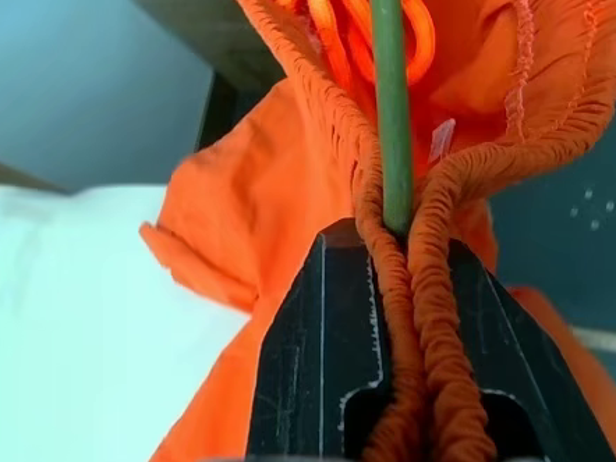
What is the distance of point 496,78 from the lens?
0.135 meters

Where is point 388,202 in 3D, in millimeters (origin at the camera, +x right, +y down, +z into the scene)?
(11, -4, 76)

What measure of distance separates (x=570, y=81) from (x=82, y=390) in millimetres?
350

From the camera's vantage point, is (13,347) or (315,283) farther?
(13,347)

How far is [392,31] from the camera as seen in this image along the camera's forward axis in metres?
0.071

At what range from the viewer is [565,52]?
0.385 ft

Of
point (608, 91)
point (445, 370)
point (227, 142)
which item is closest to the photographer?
point (445, 370)

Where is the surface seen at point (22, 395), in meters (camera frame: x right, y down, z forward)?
(-0.191, 0.111, 0.386)

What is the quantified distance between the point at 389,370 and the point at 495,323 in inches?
0.57

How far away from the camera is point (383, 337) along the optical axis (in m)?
0.063

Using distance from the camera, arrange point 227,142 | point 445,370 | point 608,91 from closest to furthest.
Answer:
point 445,370 < point 608,91 < point 227,142

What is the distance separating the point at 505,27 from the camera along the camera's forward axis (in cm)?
13.2

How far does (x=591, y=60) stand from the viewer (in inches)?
4.29

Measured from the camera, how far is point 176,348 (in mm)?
345

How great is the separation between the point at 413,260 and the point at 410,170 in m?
0.014

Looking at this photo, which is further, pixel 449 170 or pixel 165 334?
pixel 165 334

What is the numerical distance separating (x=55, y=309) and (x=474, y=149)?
0.385 m

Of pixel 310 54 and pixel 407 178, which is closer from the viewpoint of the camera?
pixel 407 178

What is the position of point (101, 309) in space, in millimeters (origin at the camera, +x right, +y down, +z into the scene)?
(-139, 53, 383)

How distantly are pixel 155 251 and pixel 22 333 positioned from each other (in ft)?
0.443

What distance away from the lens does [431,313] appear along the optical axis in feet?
0.211

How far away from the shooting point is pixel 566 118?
0.100 metres
